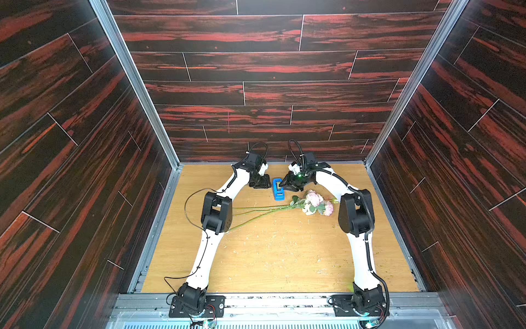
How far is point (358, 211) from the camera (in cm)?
63.3
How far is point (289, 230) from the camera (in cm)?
94.5
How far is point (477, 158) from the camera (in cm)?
61.1
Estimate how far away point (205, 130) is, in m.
1.060
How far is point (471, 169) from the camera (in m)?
0.632
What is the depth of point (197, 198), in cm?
64.8
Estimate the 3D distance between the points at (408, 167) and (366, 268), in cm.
55.2
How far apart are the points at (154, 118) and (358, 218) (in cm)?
99.6
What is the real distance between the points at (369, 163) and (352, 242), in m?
0.757
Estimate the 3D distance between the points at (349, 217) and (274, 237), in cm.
40.3
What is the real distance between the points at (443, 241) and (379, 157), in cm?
54.7
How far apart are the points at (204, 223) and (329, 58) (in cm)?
78.5
